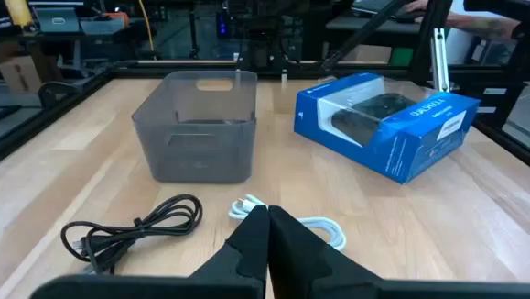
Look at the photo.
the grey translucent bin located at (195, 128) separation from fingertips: 22.4 cm
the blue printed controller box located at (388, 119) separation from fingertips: 31.2 cm
